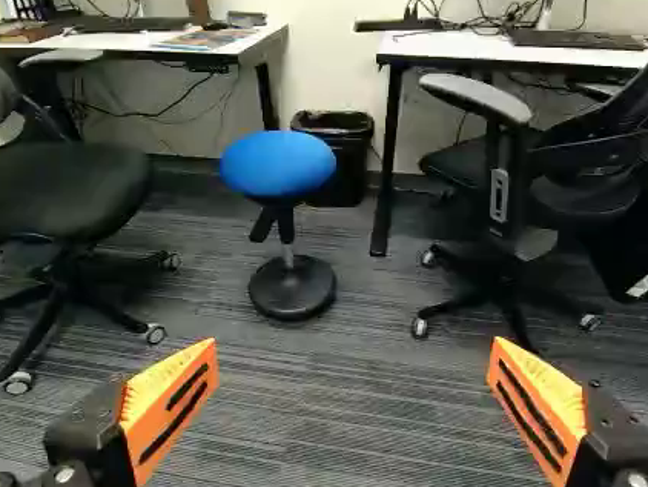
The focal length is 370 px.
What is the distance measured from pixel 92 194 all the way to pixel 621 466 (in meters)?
1.117

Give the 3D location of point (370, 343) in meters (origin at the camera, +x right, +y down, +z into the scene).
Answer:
(0.156, 0.337, 1.205)

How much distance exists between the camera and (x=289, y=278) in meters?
1.344

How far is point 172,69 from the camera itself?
1.898 meters

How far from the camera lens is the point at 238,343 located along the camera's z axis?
1225 millimetres

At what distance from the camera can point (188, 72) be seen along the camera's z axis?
74.49 inches

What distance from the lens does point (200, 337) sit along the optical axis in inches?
49.30

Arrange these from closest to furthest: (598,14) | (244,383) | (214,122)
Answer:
(244,383)
(598,14)
(214,122)

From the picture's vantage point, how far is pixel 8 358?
1.203 metres

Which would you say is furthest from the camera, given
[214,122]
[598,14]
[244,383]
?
[214,122]

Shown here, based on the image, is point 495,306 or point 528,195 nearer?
point 528,195

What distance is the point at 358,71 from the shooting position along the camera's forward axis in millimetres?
1712

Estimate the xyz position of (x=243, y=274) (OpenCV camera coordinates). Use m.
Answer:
(-0.328, 0.127, 1.501)

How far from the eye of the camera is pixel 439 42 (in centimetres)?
127.4

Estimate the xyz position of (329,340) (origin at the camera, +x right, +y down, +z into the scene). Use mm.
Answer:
(17, 329, 1222)

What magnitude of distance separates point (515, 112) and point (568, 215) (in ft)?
0.965

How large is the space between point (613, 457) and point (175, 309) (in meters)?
1.421

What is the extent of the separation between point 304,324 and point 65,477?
3.942 ft

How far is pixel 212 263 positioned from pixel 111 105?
46.89 inches

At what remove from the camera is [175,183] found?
2.145 metres

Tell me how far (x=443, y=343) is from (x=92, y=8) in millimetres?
2097

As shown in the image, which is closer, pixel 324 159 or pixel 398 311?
pixel 324 159
